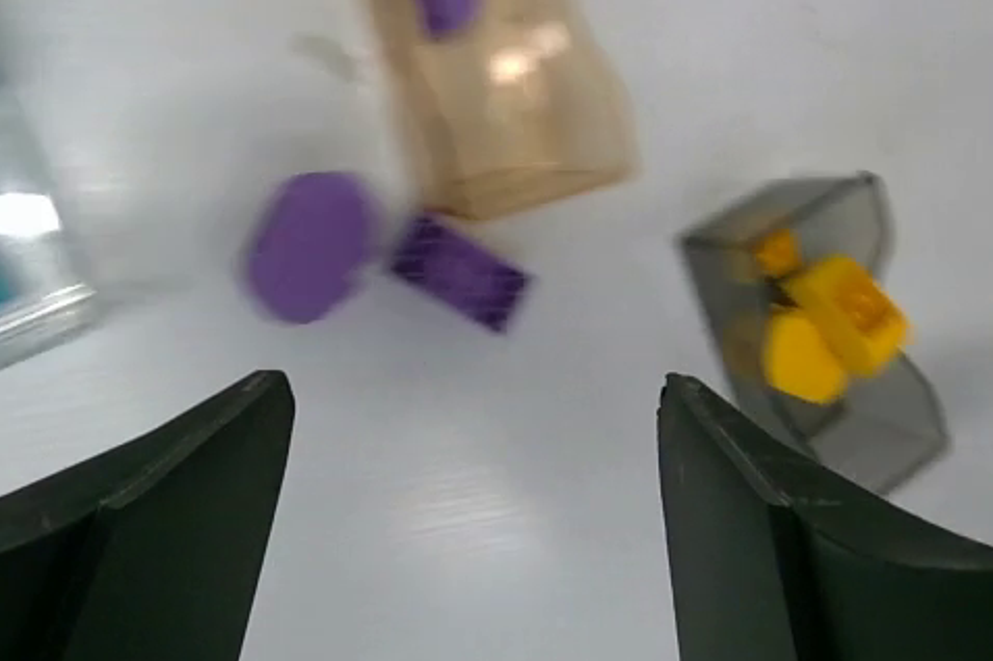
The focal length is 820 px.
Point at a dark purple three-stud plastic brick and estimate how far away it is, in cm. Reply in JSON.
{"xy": [437, 258], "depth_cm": 35.4}
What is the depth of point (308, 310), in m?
0.324
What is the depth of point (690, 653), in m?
0.113
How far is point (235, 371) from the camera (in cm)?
34.5
